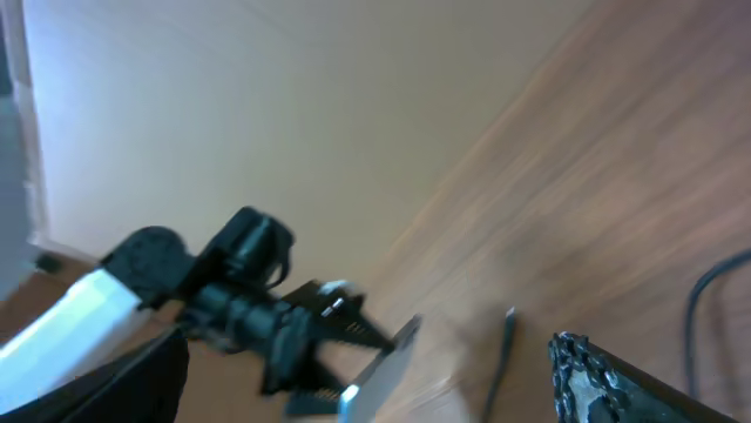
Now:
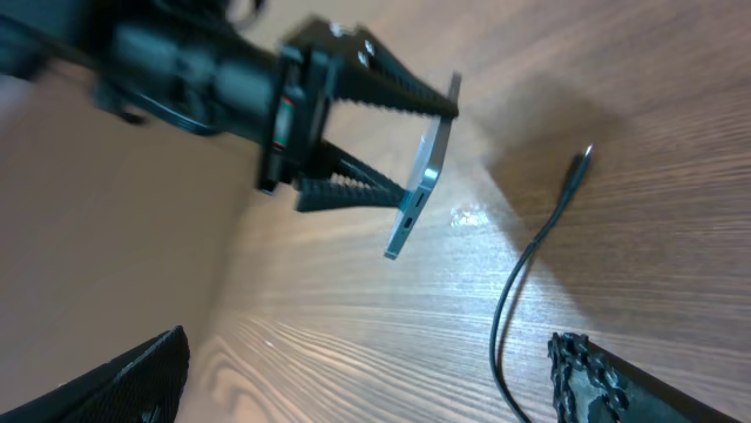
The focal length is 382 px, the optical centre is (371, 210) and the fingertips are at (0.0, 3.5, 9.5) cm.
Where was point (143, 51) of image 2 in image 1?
[212, 298]
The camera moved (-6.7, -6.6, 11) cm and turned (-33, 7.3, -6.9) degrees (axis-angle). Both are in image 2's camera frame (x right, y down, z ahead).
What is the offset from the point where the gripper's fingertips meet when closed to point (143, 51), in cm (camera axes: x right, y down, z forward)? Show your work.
In image 1: (212, 298)
Lens distortion: small, but the point shifts too little to triangulate reliably
Depth by eye: about 20.4 cm
Right of the camera: about -12.3 cm
Down from the camera: about -8.6 cm
From the fingertips = (right, down, depth) - fingertips = (-12.3, -8.6, 20.4) - (0.0, 3.5, 9.5) = (-12.3, -12.1, 10.9) cm
Between the fingers? no
